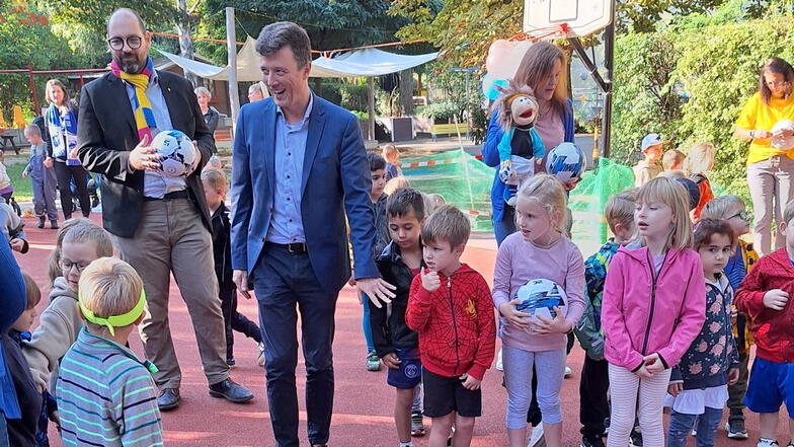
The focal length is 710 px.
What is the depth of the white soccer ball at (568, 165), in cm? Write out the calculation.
Endpoints: (563, 142), (563, 183)
Actual size ~ 24.2 cm
Apparent size = 183 - 142 = 41 px
Depth = focal length * actual size / apparent size = 710 * 24.2 / 41 = 419.1 cm
